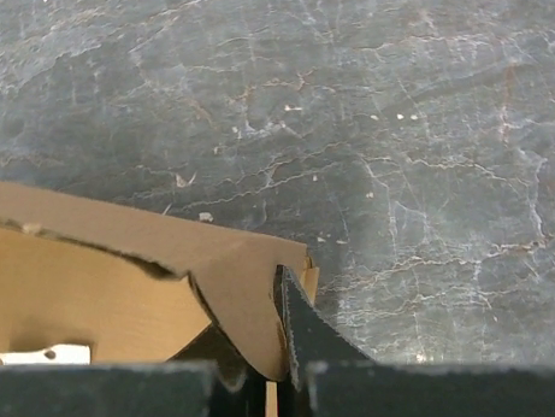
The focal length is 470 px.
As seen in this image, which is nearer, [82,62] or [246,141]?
[246,141]

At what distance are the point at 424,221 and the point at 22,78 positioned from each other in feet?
0.84

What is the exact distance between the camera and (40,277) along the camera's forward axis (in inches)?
9.62

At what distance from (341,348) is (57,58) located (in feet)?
0.93

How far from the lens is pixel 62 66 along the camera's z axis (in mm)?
291

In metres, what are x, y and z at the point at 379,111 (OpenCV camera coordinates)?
(0.055, -0.052, 0.252)

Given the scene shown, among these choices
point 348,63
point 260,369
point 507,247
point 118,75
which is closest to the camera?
point 260,369

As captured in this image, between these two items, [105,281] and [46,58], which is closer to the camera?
[105,281]

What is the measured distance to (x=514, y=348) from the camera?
22.1cm

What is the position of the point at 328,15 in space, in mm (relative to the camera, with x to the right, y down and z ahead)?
(28, -109, 267)

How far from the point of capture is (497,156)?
238 millimetres

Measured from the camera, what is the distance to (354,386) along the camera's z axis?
1.30 inches

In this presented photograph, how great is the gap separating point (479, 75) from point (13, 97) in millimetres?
275

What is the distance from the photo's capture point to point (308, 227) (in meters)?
0.25

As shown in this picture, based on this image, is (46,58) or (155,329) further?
(46,58)

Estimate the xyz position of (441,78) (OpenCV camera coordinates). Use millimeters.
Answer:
(87, -68, 250)

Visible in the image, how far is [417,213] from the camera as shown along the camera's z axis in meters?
0.24

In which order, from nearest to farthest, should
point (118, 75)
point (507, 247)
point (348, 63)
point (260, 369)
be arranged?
point (260, 369)
point (507, 247)
point (348, 63)
point (118, 75)

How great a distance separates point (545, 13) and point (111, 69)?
24.4 centimetres

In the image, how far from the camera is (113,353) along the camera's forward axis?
23.7 cm

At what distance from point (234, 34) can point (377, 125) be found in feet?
0.33

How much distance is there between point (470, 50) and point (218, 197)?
15.5cm

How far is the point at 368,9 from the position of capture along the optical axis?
0.26 m
